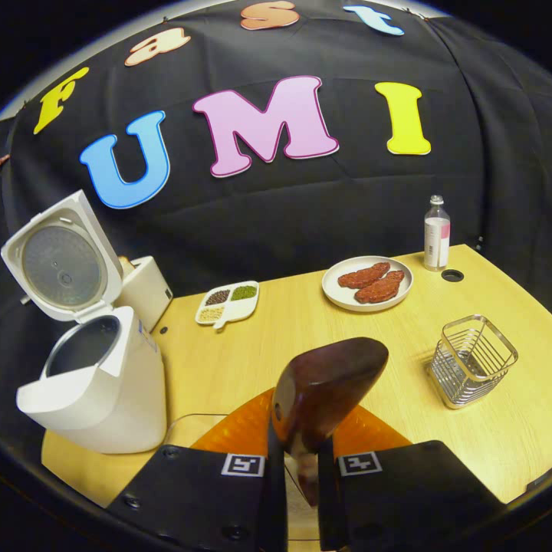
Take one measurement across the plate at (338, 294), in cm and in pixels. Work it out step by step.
Real size ~ 20.3 cm
Edges: (322, 283), (411, 283)
Size in the image = 411 - 322 = 89 px
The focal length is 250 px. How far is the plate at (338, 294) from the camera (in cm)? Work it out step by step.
Distance = focal length * real size / size in the image = 250 * 20.3 / 89 = 57.0 cm
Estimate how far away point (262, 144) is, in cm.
55.6
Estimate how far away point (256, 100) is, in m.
0.48
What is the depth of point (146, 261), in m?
0.58
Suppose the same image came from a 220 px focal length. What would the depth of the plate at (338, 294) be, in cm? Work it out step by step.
Distance = focal length * real size / size in the image = 220 * 20.3 / 89 = 50.2 cm
